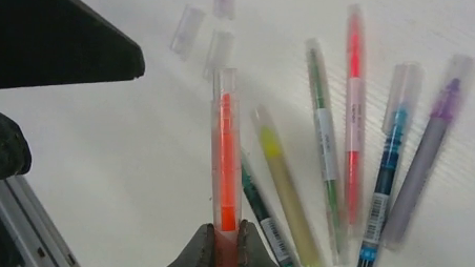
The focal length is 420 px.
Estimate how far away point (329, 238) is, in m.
0.261
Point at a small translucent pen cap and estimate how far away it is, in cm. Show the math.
Position in the image: (406, 85)
Edge pixels: (388, 96), (416, 101)
Size in pixels = sqrt((416 - 388)^2 + (101 - 96)^2) = 28 px
Actual size: about 1.7 cm
Distance = focal length * actual size / size in pixels = 420 * 1.7 / 28 = 25.5 cm
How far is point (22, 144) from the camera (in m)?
0.096
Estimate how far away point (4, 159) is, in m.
0.094
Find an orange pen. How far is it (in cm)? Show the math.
Position in the image: (354, 127)
Edge pixels: (353, 235), (357, 6)
Size in pixels = sqrt((357 - 353)^2 + (235 - 6)^2) = 229 px
Actual size: about 15.2 cm
Distance = focal length * actual size / size in pixels = 420 * 15.2 / 229 = 27.9 cm
